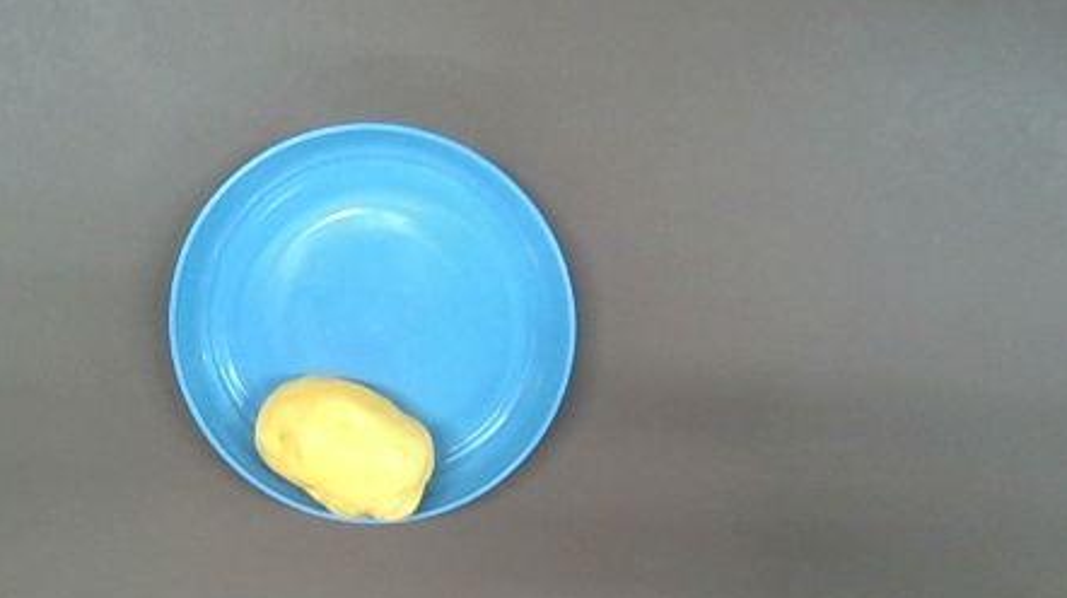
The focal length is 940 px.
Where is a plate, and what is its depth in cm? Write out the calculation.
Pixel: (370, 251)
Edges: (170, 320), (575, 320)
Span in the image = 575 - 170 = 405 px
Physical span ≈ 19.9 cm
Distance = focal length × physical span / span in the image = 940 × 19.9 / 405 = 46.2 cm
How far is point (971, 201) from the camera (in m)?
0.484
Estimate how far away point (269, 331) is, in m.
0.479
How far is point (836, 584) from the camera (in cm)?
52.2
